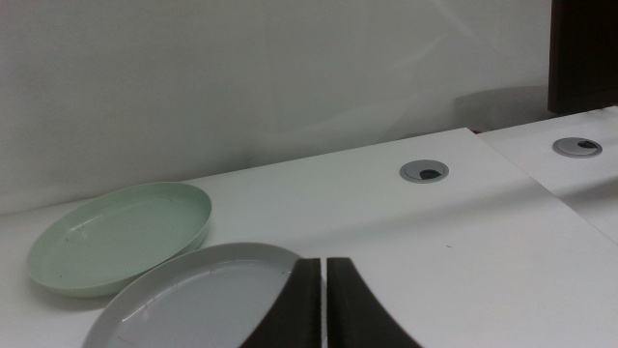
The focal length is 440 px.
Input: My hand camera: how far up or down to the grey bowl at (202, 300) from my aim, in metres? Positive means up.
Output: -0.158
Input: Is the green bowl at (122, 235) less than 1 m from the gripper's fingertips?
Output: yes
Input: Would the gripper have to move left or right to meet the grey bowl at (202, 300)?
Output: left
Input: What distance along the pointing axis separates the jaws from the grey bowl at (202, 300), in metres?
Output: 0.210
